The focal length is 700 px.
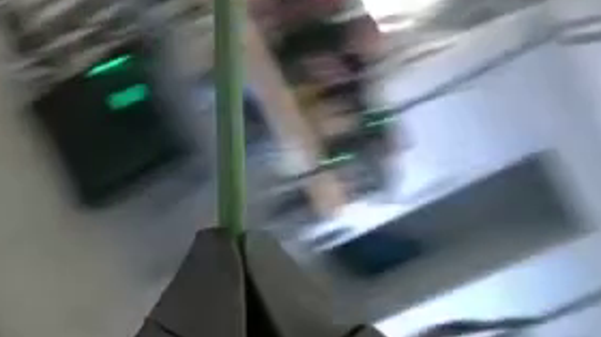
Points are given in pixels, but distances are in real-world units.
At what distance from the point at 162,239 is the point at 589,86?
1.904 metres

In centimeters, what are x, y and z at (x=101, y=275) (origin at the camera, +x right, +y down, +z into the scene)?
(-70.7, 38.3, 240.1)

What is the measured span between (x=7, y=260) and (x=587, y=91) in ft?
8.091

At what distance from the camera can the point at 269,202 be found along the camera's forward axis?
2.622 meters

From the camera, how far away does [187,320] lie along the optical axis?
2.90 inches

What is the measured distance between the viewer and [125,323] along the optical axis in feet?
7.934

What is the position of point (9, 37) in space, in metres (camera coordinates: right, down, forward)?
(-1.149, -0.519, 2.588)

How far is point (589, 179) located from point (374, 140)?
0.946 metres

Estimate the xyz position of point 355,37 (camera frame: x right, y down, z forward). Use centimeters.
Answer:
(20.5, -52.7, 287.2)

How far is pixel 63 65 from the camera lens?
101.68 inches

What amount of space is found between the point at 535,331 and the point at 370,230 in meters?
0.826

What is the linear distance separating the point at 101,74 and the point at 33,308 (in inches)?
35.80

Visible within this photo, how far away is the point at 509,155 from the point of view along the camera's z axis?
3.174 meters

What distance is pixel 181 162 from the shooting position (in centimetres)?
249.6

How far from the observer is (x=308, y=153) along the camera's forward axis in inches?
107.86

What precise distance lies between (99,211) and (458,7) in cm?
173.1

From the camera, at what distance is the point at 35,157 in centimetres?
232.9

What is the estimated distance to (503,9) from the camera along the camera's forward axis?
10.201ft
